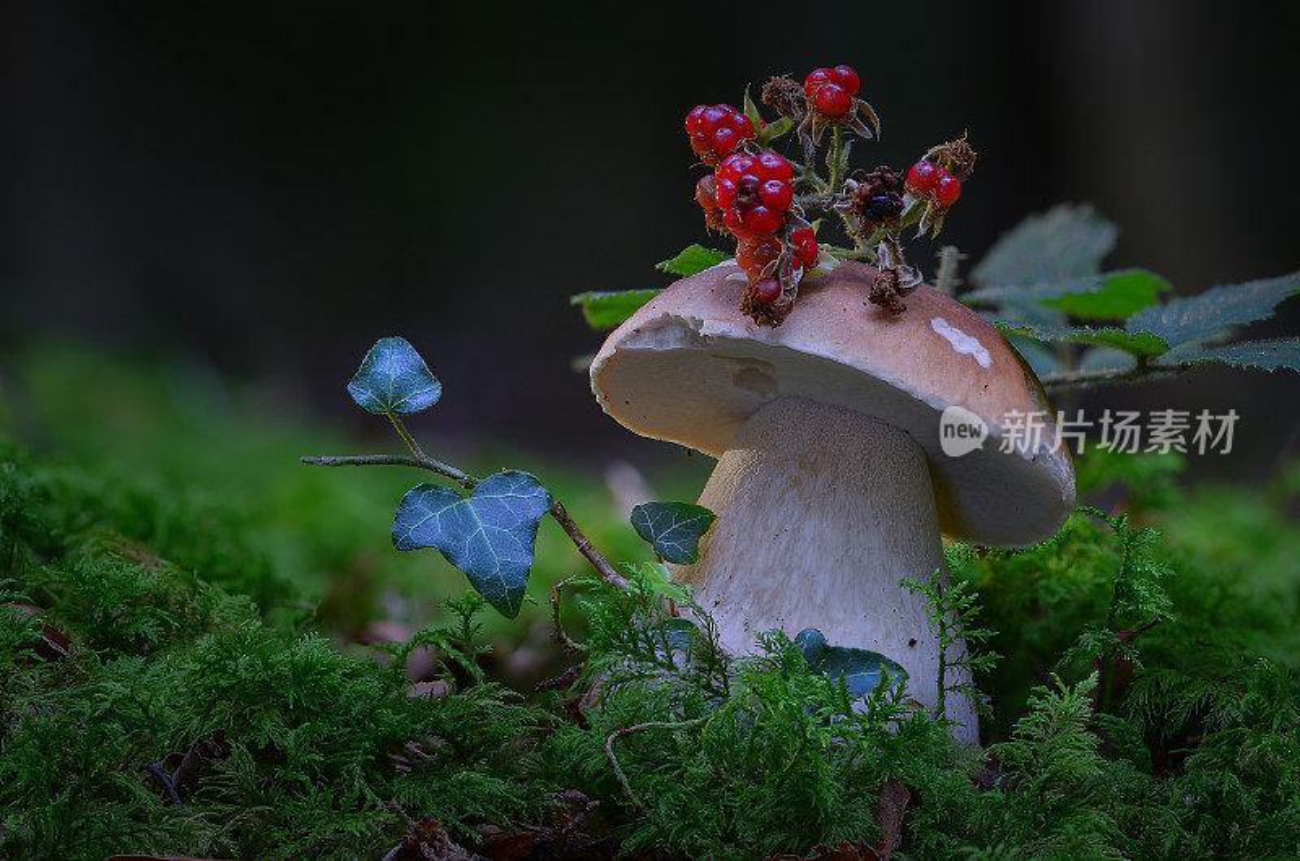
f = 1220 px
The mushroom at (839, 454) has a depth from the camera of 300mm.
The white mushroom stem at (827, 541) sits 292mm from the camera.
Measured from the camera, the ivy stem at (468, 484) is 278mm away.
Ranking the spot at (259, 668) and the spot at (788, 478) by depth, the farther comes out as the spot at (788, 478).
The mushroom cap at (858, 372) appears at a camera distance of 274mm.
